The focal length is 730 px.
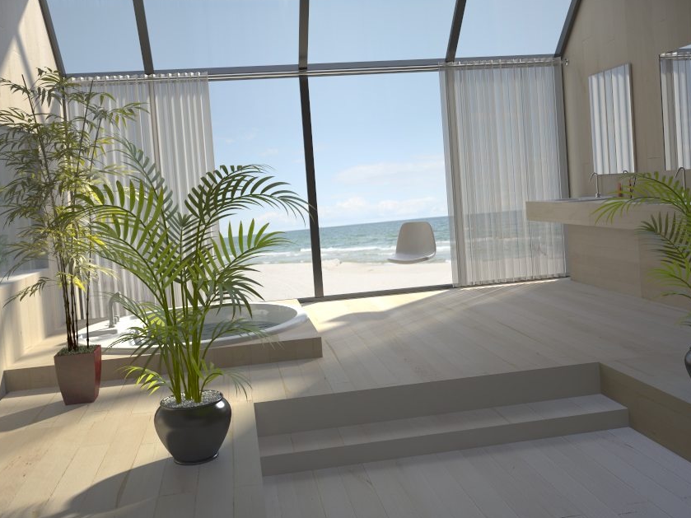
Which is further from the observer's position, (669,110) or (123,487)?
(669,110)

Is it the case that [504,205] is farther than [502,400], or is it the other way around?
[504,205]

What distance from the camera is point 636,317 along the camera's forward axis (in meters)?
4.98

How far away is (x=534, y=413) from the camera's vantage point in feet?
12.1

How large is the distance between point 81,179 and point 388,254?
533 inches

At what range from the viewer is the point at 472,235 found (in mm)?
6796

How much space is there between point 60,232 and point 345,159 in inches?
526

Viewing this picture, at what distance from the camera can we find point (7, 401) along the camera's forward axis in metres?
4.02

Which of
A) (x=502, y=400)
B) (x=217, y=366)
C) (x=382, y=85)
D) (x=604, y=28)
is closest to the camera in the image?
(x=502, y=400)

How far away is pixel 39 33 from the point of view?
18.1 feet

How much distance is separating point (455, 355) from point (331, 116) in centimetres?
1306

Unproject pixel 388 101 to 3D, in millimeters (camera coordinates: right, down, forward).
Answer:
(994, -3651, 16718)

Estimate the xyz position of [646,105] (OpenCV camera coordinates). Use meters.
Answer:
(2.33, -1.19, 5.55)

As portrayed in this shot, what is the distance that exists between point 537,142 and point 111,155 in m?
3.83

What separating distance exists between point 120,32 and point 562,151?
1170 cm

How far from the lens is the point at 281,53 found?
54.1 feet

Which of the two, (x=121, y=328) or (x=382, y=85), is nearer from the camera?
(x=121, y=328)

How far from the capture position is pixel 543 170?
6825 millimetres

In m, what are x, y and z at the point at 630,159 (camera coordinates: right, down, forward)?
(2.30, -0.80, 5.81)

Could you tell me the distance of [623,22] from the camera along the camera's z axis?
18.8 ft

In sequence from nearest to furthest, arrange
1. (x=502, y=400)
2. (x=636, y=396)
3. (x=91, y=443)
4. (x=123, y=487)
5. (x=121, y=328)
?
1. (x=123, y=487)
2. (x=91, y=443)
3. (x=636, y=396)
4. (x=502, y=400)
5. (x=121, y=328)

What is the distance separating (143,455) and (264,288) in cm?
1391

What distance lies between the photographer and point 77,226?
3.58 meters
